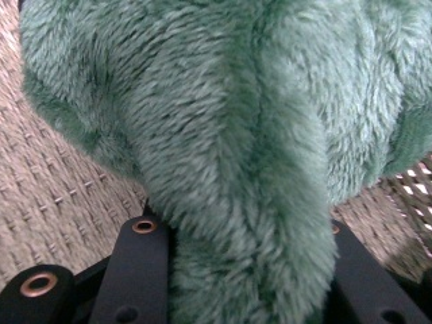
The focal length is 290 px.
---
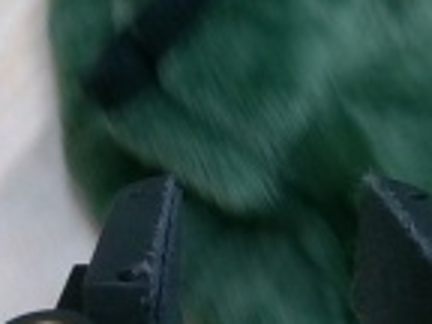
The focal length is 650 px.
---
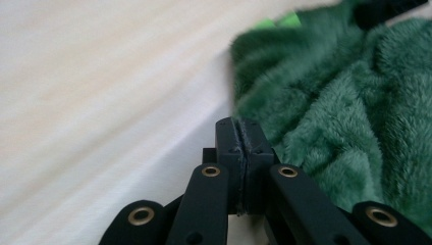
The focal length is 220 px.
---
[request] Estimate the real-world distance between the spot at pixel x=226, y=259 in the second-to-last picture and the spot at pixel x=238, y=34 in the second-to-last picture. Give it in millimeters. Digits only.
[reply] 58
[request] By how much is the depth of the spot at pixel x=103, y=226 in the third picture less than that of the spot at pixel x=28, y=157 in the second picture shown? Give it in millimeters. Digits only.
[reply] 95
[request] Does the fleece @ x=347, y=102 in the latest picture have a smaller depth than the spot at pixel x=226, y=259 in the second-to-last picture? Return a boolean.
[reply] True
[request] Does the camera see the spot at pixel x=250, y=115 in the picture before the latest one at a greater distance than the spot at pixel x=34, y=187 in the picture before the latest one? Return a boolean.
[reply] False
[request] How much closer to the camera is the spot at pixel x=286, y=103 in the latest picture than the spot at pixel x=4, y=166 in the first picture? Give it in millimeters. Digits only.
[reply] 67
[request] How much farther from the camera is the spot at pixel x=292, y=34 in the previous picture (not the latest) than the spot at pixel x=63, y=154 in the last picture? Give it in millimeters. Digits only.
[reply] 38
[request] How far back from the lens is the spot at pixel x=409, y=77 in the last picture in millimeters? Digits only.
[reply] 95
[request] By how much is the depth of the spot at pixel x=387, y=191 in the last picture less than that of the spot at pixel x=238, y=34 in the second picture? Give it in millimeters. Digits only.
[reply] 75
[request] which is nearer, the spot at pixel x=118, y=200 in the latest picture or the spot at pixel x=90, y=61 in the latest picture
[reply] spot at pixel x=118, y=200 in the latest picture
